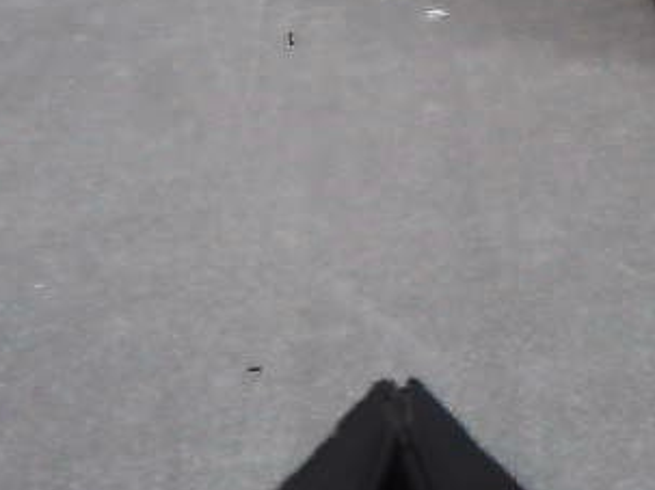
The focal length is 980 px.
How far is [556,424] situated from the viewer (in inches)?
10.77

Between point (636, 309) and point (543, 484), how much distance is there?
2.99 inches

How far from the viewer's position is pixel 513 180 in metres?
0.373

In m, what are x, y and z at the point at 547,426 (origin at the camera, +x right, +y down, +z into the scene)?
(0.062, 0.051, 0.273)

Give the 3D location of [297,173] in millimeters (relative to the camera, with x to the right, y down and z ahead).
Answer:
(-12, -29, 400)

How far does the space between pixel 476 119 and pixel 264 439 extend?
188 millimetres

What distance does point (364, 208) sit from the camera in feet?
1.224

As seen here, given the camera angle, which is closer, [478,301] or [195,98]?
[478,301]

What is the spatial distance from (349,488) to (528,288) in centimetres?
23.3

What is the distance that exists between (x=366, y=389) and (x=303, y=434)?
0.024 metres

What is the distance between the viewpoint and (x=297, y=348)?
316 mm

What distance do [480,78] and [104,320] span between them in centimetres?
20.5

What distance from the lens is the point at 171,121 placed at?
45.2 centimetres

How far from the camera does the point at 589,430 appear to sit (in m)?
0.270

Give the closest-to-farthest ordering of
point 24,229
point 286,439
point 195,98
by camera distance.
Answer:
point 286,439 < point 24,229 < point 195,98

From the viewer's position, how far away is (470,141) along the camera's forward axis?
15.80 inches

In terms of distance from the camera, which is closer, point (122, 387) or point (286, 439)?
point (286, 439)

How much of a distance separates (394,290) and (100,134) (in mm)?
184

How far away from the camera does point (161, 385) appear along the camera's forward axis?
312 millimetres

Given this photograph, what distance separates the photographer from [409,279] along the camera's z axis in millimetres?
335

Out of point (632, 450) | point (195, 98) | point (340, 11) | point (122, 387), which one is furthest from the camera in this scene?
point (340, 11)

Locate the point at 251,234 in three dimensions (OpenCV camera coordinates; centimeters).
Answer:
(-2.8, -0.4, 37.1)
